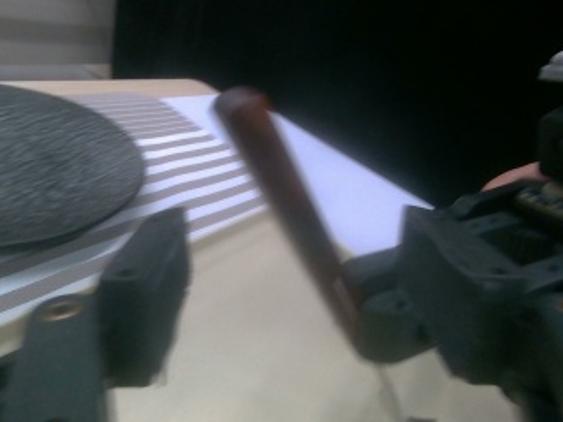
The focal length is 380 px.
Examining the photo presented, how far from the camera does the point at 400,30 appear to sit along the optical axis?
82.5 centimetres

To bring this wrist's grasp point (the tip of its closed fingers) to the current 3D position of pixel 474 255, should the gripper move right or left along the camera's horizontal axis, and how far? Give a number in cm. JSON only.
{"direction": "right", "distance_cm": 3.6}

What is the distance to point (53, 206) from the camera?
245mm

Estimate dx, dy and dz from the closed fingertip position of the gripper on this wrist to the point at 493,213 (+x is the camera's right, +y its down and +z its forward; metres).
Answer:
(0.090, -0.006, 0.058)

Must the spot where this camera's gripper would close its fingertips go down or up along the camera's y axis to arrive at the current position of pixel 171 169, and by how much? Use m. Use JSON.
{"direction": "up", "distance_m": 0.046}

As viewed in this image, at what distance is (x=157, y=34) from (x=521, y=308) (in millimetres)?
1463

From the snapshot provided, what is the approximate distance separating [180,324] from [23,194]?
0.142 m

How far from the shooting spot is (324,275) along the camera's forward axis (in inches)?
4.74

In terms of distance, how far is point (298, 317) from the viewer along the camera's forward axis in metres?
0.256

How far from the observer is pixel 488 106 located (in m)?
0.766

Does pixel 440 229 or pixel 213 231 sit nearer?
pixel 440 229

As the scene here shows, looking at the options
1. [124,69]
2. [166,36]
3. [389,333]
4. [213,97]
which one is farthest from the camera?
[124,69]

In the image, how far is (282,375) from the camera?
0.711 ft

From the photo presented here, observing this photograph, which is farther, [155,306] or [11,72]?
[11,72]

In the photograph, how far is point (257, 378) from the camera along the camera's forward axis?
0.209m

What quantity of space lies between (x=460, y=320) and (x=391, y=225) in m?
0.347

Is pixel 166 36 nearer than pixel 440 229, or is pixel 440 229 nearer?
pixel 440 229

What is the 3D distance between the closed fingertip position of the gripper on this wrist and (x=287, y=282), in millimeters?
172

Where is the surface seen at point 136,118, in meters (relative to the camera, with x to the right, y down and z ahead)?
(-0.158, -0.101, 0.406)

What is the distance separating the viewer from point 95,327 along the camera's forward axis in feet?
0.211

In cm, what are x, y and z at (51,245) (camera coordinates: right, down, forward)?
(-14.5, 2.2, 23.1)

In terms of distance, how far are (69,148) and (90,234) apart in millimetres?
98

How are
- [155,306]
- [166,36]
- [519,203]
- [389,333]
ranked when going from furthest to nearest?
[166,36] → [519,203] → [389,333] → [155,306]

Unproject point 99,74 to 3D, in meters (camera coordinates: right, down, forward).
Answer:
(-0.774, -0.580, 1.569)

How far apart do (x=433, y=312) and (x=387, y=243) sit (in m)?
0.302

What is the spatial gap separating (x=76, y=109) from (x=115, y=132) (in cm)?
4.7

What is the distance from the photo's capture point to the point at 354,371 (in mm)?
237
